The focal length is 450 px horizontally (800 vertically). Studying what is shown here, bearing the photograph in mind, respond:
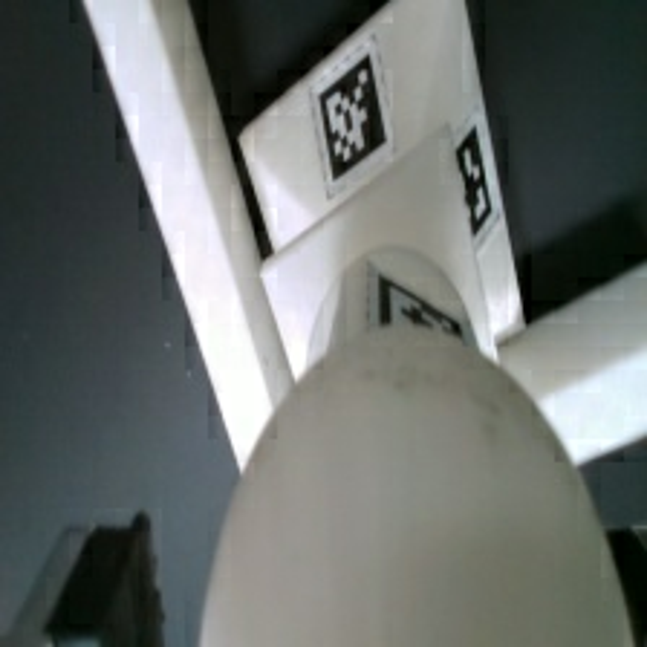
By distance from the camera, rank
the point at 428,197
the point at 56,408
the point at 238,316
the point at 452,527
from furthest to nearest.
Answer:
the point at 56,408 > the point at 238,316 > the point at 428,197 > the point at 452,527

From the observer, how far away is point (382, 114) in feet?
0.536

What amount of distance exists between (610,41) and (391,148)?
0.080 meters

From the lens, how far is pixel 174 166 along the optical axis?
0.155 meters

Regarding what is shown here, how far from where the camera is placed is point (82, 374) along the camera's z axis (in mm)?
215

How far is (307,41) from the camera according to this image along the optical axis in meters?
0.170

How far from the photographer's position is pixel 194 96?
0.154 meters

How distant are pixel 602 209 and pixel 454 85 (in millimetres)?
67

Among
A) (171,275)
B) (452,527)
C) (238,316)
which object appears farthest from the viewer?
(171,275)

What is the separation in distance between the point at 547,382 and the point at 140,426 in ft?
0.589

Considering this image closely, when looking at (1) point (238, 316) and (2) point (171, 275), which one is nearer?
(1) point (238, 316)

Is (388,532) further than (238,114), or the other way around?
(238,114)

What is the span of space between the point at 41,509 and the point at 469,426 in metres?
0.245

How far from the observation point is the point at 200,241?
0.526 ft

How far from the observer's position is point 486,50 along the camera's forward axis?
166mm

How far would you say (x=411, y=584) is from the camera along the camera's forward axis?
61 mm

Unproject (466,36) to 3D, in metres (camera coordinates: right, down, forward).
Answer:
(0.047, -0.054, 0.157)

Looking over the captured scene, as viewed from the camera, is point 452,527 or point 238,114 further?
point 238,114

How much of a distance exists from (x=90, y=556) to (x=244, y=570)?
0.088ft

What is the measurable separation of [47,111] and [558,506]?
0.651ft

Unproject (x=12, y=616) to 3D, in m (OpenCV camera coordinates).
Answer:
(-0.182, 0.097, 0.262)

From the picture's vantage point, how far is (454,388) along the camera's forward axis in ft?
0.238

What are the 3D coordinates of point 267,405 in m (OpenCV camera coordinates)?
(-0.023, 0.019, 0.174)
